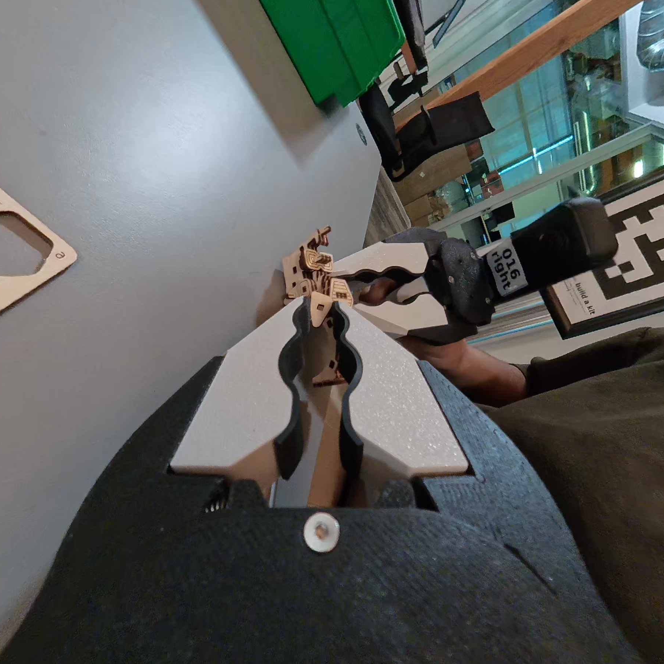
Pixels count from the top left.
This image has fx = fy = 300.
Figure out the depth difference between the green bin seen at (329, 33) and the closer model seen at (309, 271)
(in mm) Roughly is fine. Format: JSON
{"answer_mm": 120}
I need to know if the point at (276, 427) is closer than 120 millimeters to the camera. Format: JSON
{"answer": true}
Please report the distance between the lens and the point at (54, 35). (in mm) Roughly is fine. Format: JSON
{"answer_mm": 112}
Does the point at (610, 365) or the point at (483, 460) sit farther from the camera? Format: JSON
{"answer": "point at (610, 365)"}
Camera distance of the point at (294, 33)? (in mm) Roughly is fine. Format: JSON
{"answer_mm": 297}
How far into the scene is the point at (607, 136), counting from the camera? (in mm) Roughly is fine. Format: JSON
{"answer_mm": 3775}
